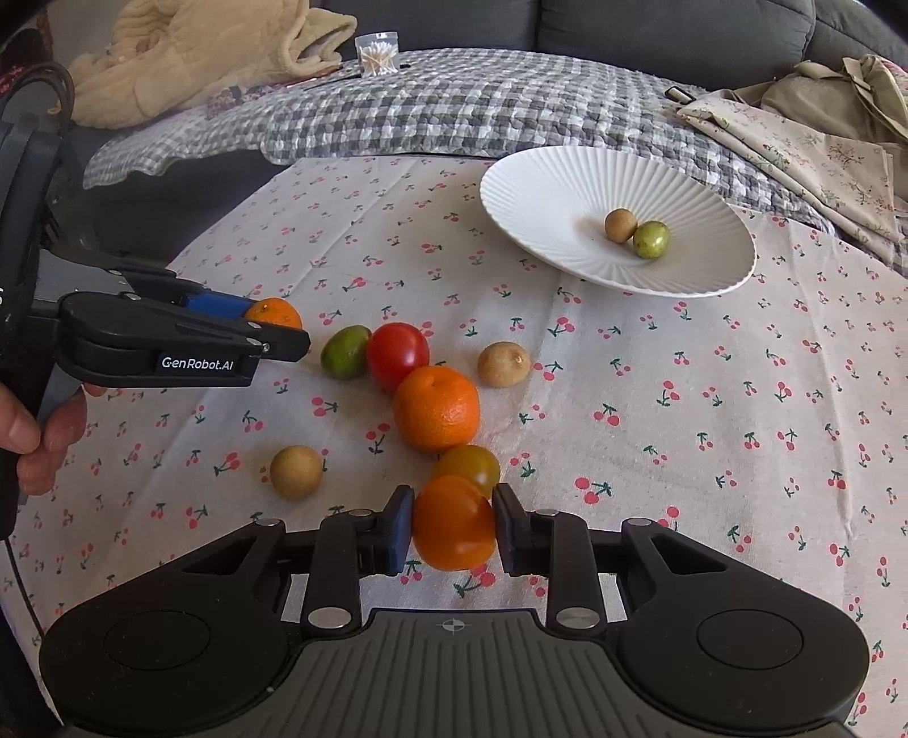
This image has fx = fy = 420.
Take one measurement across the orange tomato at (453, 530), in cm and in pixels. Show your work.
Physical size: about 3.3 cm
Opposite edges: (448, 474), (457, 571)
Size in the image = sqrt((457 - 448)^2 + (571 - 474)^2) = 97 px
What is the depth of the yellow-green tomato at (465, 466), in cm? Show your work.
Physical size: about 2.9 cm
Opposite edges: (439, 457), (500, 478)
Size in the image = sqrt((500 - 439)^2 + (478 - 457)^2) = 65 px
Depth = focal length * physical size / size in the image = 420 * 2.9 / 65 = 18.7 cm
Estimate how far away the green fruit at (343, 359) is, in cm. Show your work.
Physical size: about 3.2 cm
Opposite edges: (341, 380), (348, 326)
Size in the image = sqrt((348 - 341)^2 + (380 - 326)^2) = 54 px
Depth = focal length * physical size / size in the image = 420 * 3.2 / 54 = 24.9 cm
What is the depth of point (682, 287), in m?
0.228
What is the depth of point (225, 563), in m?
0.074
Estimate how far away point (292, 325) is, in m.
0.226
